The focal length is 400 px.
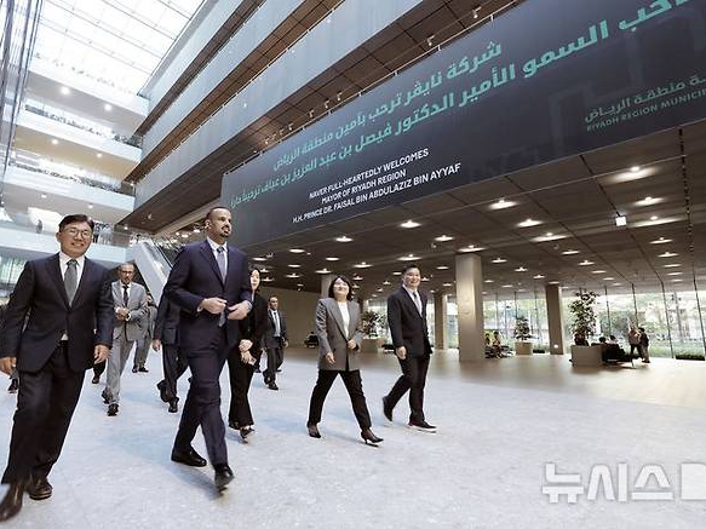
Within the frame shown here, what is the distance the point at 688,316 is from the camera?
937 inches

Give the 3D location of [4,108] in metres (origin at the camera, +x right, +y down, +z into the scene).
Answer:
(-5.93, -2.66, 6.52)

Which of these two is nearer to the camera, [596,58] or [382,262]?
[596,58]

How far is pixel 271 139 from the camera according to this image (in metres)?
14.8

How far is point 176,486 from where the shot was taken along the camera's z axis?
7.51 feet

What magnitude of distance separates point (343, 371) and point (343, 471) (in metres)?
1.03

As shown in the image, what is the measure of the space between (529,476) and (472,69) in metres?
6.46

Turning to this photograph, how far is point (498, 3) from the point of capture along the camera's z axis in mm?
10019

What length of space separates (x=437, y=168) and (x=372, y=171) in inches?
63.1

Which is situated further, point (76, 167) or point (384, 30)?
point (76, 167)

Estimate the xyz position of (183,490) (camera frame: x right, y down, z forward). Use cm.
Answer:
(-96, 129, 222)

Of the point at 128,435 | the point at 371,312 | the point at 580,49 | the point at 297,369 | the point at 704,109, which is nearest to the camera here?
the point at 128,435

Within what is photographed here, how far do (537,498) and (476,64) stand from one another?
6705mm

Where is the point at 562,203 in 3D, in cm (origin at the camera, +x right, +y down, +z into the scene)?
(443, -128, 862)

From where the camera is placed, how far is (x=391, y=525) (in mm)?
1915

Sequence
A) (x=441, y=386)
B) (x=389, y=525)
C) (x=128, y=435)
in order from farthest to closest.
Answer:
(x=441, y=386) > (x=128, y=435) > (x=389, y=525)

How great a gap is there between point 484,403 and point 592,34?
17.5ft

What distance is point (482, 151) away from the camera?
21.6ft

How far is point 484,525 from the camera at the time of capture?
1956 mm

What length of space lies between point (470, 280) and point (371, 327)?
9.37 metres

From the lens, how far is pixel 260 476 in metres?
2.51

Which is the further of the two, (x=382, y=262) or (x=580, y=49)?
(x=382, y=262)

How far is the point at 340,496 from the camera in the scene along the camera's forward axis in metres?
2.24
